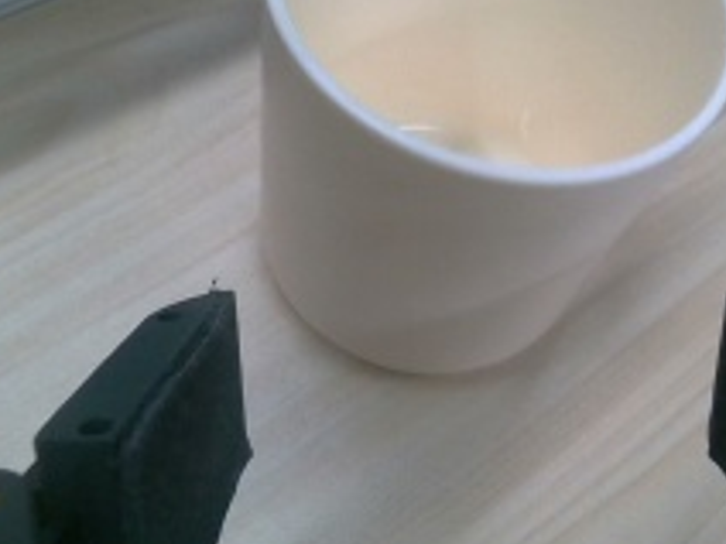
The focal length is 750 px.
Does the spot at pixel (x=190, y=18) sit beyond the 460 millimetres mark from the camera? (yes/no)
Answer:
no
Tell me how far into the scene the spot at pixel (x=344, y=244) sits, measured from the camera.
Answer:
The depth is 141 millimetres.
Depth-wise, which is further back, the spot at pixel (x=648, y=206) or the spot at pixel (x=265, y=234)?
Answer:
Farther: the spot at pixel (x=648, y=206)
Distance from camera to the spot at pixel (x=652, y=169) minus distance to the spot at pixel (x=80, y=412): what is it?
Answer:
The spot at pixel (x=652, y=169) is farther by 44 millimetres.
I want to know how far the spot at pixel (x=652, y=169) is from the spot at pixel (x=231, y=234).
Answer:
Estimated: 115 millimetres.
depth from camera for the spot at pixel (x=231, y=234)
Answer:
Its depth is about 199 millimetres.
